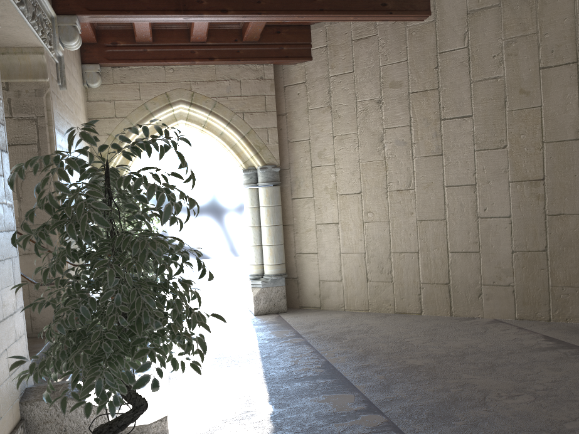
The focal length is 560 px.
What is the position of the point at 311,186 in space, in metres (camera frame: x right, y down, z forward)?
(0.26, -0.36, 6.65)

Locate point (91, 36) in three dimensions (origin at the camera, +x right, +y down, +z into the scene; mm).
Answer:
(-2041, -1865, 5810)

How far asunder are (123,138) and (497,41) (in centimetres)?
447

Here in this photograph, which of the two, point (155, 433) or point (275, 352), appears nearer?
point (155, 433)

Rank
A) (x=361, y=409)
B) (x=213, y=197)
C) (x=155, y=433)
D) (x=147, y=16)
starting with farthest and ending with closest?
(x=213, y=197) > (x=147, y=16) > (x=361, y=409) > (x=155, y=433)

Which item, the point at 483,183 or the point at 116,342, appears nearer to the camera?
the point at 116,342

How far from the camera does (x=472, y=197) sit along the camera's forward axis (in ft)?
18.6

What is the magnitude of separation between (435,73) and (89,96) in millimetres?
3721

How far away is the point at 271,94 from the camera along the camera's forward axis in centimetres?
660

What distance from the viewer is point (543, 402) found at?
327 cm

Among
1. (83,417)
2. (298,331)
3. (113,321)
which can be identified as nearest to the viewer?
(113,321)

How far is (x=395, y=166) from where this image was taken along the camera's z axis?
6076mm

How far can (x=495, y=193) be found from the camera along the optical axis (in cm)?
553

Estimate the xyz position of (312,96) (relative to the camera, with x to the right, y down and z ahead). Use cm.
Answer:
(27, -140, 658)

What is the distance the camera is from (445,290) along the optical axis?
584 centimetres

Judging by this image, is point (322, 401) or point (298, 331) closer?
point (322, 401)

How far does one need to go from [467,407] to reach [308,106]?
4.23 metres

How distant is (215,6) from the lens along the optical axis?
191 inches

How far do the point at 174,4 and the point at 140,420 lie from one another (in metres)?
3.41

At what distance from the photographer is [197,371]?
84.7 inches

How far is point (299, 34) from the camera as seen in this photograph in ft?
21.4

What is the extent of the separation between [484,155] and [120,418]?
4554mm

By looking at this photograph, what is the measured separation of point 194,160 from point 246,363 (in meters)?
4.39
